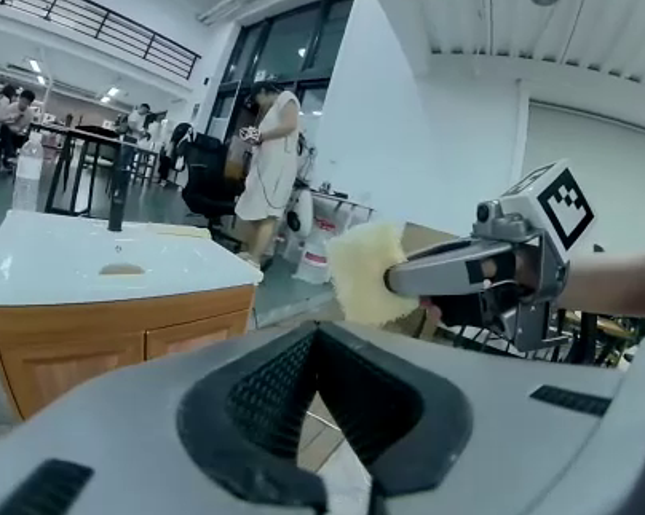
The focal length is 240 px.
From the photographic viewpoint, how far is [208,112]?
4.576 metres

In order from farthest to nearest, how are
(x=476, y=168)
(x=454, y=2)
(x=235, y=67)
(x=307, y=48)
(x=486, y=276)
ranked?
(x=235, y=67), (x=307, y=48), (x=476, y=168), (x=454, y=2), (x=486, y=276)

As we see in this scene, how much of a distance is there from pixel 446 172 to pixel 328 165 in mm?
1349

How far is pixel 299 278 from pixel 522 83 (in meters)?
2.898

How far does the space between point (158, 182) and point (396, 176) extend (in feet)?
16.132

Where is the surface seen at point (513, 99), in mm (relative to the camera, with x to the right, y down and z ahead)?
(1906, -1439, 1662)

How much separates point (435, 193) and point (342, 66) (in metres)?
2.075

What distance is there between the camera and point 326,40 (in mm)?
2995

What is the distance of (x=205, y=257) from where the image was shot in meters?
0.659

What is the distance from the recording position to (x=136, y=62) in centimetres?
331.8

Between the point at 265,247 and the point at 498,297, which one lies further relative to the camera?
the point at 265,247

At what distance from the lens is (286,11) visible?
3.358m

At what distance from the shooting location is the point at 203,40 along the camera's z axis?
4.183m

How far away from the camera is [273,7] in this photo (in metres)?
3.238

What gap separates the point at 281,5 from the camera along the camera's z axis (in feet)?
10.396

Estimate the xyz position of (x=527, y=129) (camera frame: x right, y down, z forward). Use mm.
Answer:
(2047, -1144, 1726)

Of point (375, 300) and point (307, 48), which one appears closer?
point (375, 300)

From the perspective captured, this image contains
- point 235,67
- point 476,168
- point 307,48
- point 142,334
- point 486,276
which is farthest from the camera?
point 235,67

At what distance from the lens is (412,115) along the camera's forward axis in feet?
7.162

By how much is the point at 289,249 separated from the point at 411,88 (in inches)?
87.05

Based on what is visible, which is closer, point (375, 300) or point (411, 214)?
point (375, 300)

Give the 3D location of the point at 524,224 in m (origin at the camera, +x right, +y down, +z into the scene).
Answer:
(0.164, -0.020, 0.162)

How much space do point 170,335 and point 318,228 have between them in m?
1.688
